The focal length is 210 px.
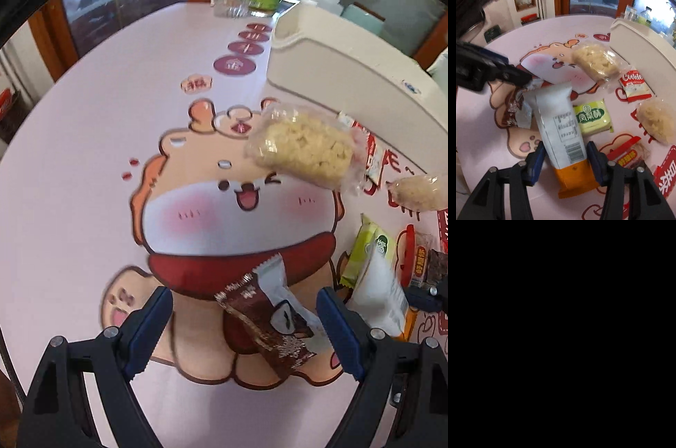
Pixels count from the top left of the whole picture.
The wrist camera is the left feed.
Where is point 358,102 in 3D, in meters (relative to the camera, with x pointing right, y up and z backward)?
(0.147, 0.140, -0.173)

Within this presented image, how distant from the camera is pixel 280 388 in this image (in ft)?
0.398

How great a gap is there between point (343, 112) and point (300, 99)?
0.053 m

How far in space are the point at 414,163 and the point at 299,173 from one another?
0.213 metres

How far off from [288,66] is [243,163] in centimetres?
12.9

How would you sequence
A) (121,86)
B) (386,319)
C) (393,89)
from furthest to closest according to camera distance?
1. (121,86)
2. (393,89)
3. (386,319)

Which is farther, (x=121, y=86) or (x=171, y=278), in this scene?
(x=121, y=86)

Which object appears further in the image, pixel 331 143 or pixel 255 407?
pixel 331 143

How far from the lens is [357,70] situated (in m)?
0.137

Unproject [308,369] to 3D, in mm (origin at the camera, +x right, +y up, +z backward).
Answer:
(63, -113, -127)

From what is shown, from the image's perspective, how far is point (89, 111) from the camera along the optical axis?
0.625ft

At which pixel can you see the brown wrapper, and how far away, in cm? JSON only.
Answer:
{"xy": [267, 327], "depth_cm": 12.0}

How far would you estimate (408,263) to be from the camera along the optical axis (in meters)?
0.151

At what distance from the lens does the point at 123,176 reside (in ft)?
0.543

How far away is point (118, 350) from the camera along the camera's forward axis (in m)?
0.064

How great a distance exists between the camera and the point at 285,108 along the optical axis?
154 millimetres

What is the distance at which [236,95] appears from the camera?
0.664ft

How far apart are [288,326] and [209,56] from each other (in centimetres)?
32.9
